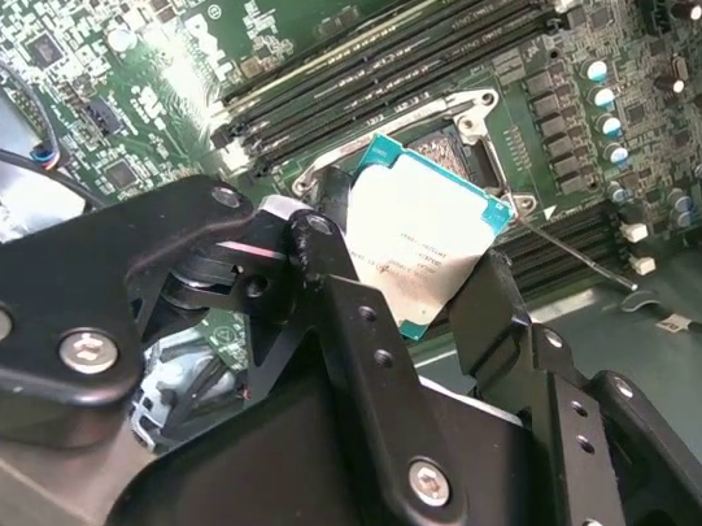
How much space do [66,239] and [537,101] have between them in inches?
7.91

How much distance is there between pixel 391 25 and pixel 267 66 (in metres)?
0.055

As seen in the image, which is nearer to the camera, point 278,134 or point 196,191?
point 196,191

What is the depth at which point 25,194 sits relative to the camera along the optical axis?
0.273m

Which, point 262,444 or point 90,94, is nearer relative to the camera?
point 262,444

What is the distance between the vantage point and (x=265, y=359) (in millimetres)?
103

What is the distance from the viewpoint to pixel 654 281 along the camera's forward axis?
257mm

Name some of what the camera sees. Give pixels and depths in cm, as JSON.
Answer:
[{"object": "socket", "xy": [449, 150], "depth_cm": 23.5}, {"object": "cpu", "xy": [428, 246], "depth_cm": 14.4}]

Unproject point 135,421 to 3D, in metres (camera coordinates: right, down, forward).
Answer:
(-0.128, 0.095, 0.311)

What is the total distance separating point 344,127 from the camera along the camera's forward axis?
0.233 meters

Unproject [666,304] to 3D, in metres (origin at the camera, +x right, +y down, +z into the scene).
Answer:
(0.154, 0.020, 0.242)

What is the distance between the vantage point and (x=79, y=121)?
23.8 centimetres

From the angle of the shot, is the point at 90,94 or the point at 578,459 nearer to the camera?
the point at 578,459

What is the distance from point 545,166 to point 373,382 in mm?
200

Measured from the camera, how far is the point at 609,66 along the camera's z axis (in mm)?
217

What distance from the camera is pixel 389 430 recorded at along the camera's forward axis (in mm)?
66

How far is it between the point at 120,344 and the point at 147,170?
0.204 m

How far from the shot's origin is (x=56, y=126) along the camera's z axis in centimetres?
24.0
